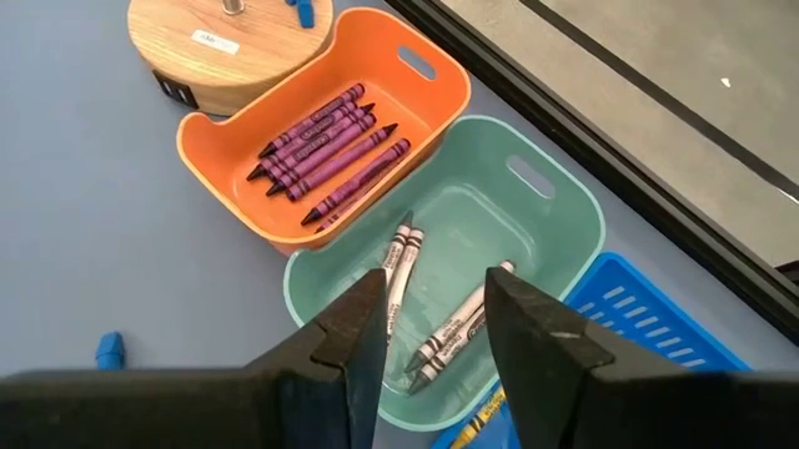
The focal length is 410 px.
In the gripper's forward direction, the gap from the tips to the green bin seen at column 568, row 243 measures 11.7 cm.
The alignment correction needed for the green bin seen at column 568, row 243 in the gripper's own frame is 8.7 cm to the right and 3.7 cm down.
